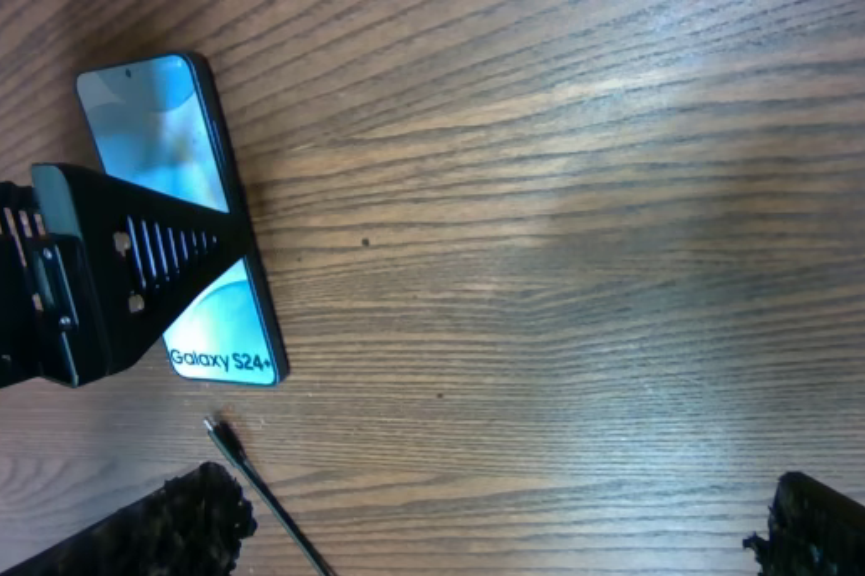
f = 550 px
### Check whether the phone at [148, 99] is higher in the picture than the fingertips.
yes

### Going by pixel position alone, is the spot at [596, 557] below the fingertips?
yes

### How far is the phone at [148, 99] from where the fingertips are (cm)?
approx. 24.4 cm

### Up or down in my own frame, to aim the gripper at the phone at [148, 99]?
up

